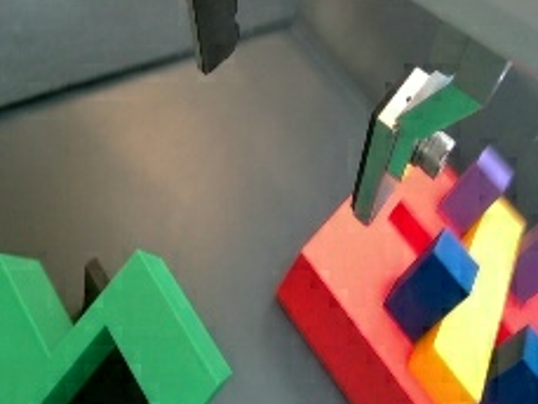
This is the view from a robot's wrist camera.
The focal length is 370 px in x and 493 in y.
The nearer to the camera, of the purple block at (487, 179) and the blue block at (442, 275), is the blue block.
